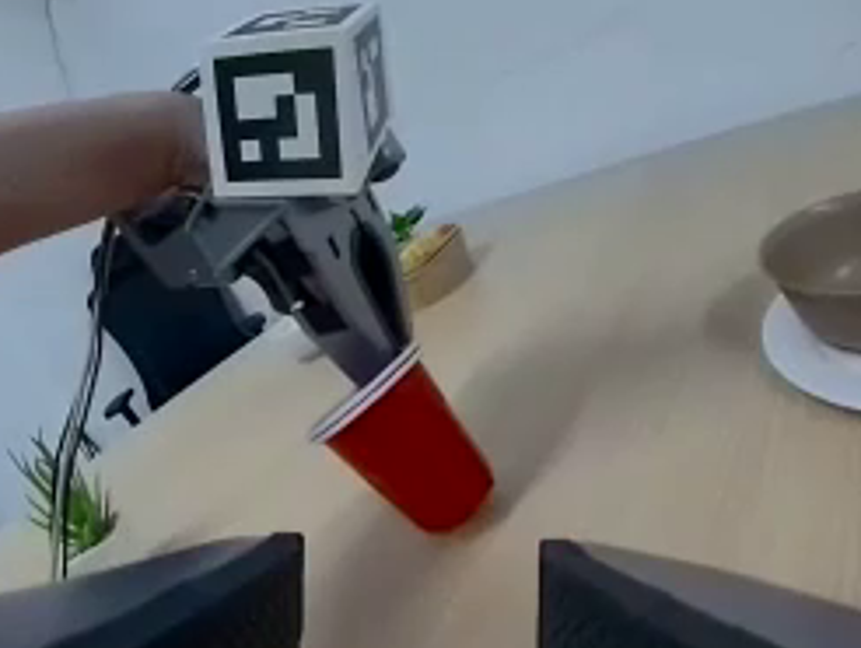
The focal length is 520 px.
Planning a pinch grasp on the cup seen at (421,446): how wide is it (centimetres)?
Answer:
approximately 5.4 cm
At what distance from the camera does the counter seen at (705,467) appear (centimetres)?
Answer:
approximately 21.8 cm
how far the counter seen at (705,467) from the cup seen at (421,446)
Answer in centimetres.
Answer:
approximately 13.3 cm
